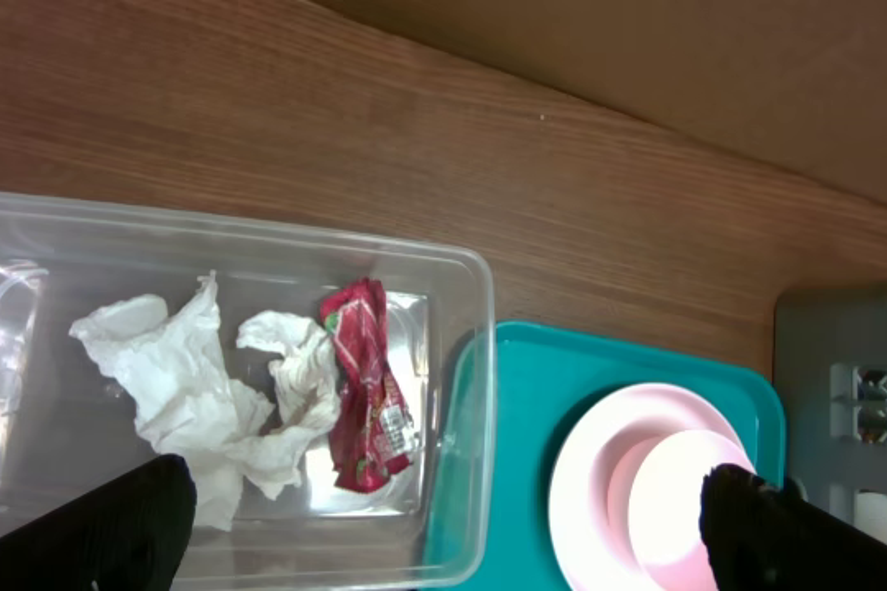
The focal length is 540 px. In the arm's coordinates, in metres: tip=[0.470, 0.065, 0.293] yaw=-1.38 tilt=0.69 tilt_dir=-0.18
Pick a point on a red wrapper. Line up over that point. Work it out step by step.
Red wrapper: pixel (370, 440)
Spot straight below the gripper: (334, 417)
Gap right in the picture ≈ 0.023 m
Gap up in the picture ≈ -0.016 m
Picture right, in the arm's axes = (cos(yaw), sin(yaw)) = (cos(-1.38), sin(-1.38)) = (0.190, -0.982)
Picture up, in the arm's axes = (-sin(yaw), cos(yaw)) = (0.982, 0.190)
Move = gap right × picture right + gap up × picture up = 0.023 × (0.190, -0.982) + (-0.016) × (0.982, 0.190) = (-0.011, -0.026) m
Target = tip + move = (0.470, 0.065) + (-0.011, -0.026) = (0.459, 0.039) m
Length of the move = √((-0.011)² + (-0.026)²) = 0.028 m
Lined up already (within 0.02 m)? 0.028 ≥ 0.02, so no
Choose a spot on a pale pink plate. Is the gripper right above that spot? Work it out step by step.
Pale pink plate: pixel (648, 411)
Spot straight below the gripper: (334, 417)
Gap right in the picture ≈ 0.249 m
Gap up in the picture ≈ 0.002 m
Picture right, in the arm's axes = (cos(yaw), sin(yaw)) = (cos(-1.38), sin(-1.38)) = (0.190, -0.982)
Picture up, in the arm's axes = (-sin(yaw), cos(yaw)) = (0.982, 0.190)
Move = gap right × picture right + gap up × picture up = 0.249 × (0.190, -0.982) + 0.002 × (0.982, 0.190) = (0.049, -0.244) m
Target = tip + move = (0.470, 0.065) + (0.049, -0.244) = (0.519, -0.179) m
Length of the move = √(0.049² + (-0.244)²) = 0.249 m
Lined up (within 0.02 m)? 0.249 ≥ 0.02, so no
